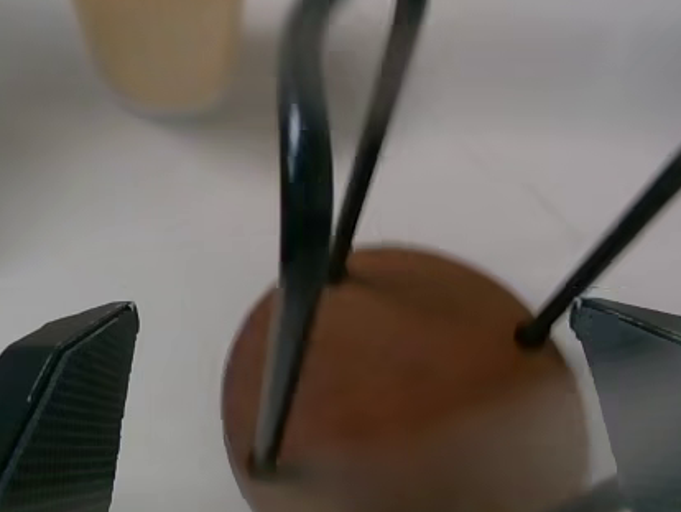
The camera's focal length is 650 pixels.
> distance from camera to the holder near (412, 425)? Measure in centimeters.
Around 19.4 cm.
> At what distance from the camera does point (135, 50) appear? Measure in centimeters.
22.2 cm.
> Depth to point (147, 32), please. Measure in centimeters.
It's roughly 21.5 cm from the lens.
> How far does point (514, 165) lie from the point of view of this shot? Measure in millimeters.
I'd estimate 259 mm.
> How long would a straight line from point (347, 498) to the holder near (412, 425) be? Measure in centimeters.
It comes to 2.9 cm.
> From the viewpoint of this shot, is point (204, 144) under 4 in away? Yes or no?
no
